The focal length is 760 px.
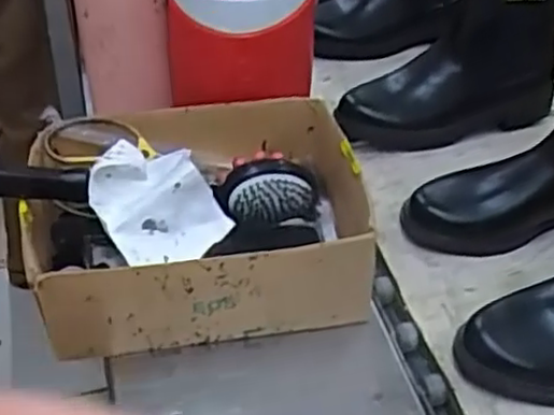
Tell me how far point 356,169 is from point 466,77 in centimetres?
29.9

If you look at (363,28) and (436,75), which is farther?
(363,28)

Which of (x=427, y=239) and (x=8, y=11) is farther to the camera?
(x=8, y=11)

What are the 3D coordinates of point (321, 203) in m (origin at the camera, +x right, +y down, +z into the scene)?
(0.039, -0.004, 0.676)

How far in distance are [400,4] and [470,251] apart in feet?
1.307

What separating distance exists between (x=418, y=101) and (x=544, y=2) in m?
0.172

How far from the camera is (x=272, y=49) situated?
2.370ft

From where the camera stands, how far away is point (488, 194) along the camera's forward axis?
0.743 m

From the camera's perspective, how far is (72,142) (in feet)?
2.217

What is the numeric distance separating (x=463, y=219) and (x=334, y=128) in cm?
15.1

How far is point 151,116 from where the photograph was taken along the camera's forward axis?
70.7cm

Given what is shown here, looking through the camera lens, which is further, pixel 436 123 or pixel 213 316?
pixel 436 123

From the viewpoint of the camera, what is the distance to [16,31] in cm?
110.0

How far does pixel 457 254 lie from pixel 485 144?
206mm

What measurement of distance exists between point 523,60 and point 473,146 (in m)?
0.112

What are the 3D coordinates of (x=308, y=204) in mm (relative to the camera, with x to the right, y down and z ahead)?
(27, -3, 671)

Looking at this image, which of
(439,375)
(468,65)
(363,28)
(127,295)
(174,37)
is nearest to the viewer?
(127,295)

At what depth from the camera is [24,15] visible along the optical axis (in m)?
1.051

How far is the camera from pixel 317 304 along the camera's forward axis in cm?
61.5

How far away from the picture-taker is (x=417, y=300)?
704 mm

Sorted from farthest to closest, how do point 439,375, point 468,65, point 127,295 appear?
point 468,65
point 439,375
point 127,295

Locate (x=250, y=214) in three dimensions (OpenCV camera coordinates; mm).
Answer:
(-24, 6, 665)

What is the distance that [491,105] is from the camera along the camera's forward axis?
2.915ft
